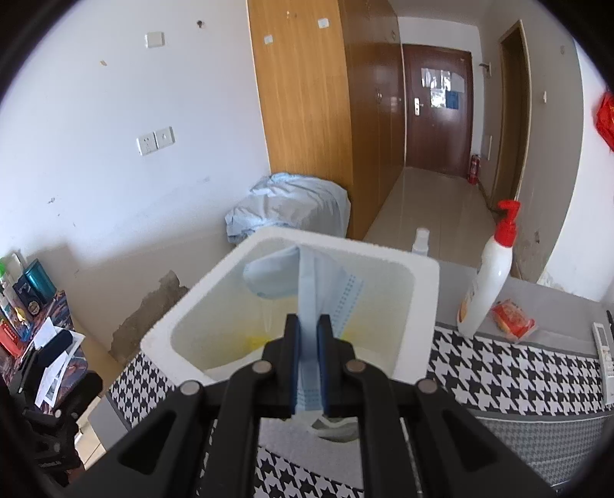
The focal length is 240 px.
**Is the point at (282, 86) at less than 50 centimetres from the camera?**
No

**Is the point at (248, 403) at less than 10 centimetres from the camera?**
Yes

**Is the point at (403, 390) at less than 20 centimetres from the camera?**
Yes

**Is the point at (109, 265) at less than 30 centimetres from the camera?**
No

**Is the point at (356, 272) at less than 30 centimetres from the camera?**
Yes

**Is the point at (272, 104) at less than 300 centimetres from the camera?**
Yes

